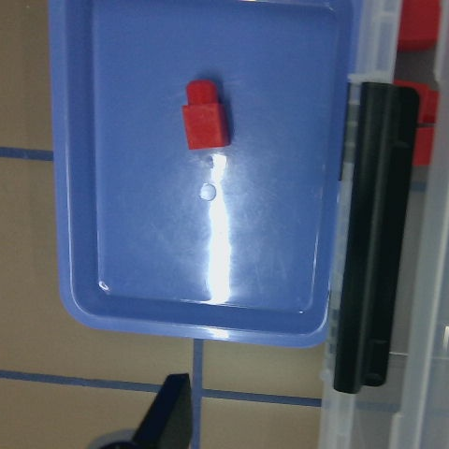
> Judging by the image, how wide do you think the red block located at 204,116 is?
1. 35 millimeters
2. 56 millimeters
1
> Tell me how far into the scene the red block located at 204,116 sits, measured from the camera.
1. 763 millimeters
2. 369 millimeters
2
